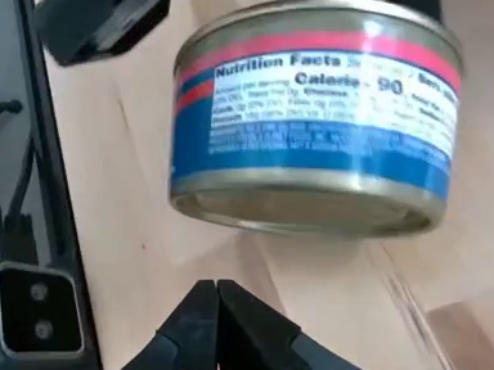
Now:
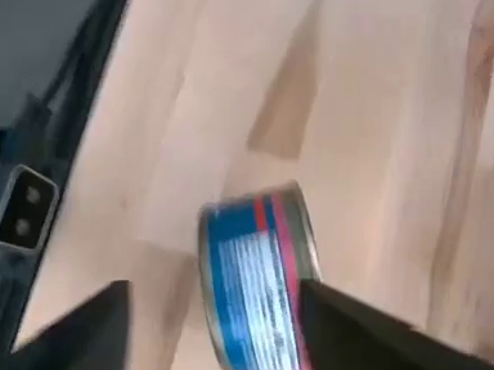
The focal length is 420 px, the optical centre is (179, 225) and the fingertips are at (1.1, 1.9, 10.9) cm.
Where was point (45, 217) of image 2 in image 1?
[76, 312]
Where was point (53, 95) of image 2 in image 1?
[22, 200]
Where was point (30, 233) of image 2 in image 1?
[56, 332]
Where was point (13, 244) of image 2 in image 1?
[41, 352]
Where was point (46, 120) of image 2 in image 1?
[27, 225]
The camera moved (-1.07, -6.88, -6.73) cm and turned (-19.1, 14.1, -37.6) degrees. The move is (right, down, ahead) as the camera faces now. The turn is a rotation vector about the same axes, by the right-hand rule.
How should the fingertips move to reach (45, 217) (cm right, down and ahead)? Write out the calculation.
Same point in image 1: (76, 312)
Lens distortion: small
With the camera's turn undone = (76, 312) rotated by (19.1, -14.1, 37.6) degrees = (-28, 54)
Parallax in y = 54 - 217 = -163 px
Pixels from centre = 54 - 225 = -171 px
Depth = (focal length · move down - pixels from centre · move ahead) / parallax = (420 · (-6.88) - (-171) · (-6.73)) / (-163) = (-2889.6 - 1150.83) / (-163) = -4040.43 / (-163) = 24.8 cm
Right of the camera = (x - centre x) · depth / focal length = (45 - 179) · 24.8 / 420 = -7.9 cm
Down from the camera = (y - centre y) · depth / focal length = (217 - 225) · 24.8 / 420 = -0.5 cm
Offset = (right, down, depth) - fingertips = (-7.9, -0.5, 24.8) - (1.1, 1.9, 10.9) = (-9.0, -2.4, 13.9) cm
Between the fingers? no
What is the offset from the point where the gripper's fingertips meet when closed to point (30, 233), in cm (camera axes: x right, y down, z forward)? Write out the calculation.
Same point in image 1: (56, 332)
Lens distortion: small
With the camera's turn undone = (56, 332) rotated by (19.1, -14.1, 37.6) degrees = (-61, 58)
Parallax in y = 58 - 233 = -175 px
Pixels from centre = 58 - 225 = -167 px
Depth = (focal length · move down - pixels from centre · move ahead) / parallax = (420 · (-6.88) - (-167) · (-6.73)) / (-175) = (-2889.6 - 1123.91) / (-175) = -4013.51 / (-175) = 22.9 cm
Right of the camera = (x - centre x) · depth / focal length = (30 - 179) · 22.9 / 420 = -8.1 cm
Down from the camera = (y - centre y) · depth / focal length = (233 - 225) · 22.9 / 420 = 0.4 cm
Offset = (right, down, depth) - fingertips = (-8.1, 0.4, 22.9) - (1.1, 1.9, 10.9) = (-9.2, -1.5, 12.0) cm
Between the fingers? no
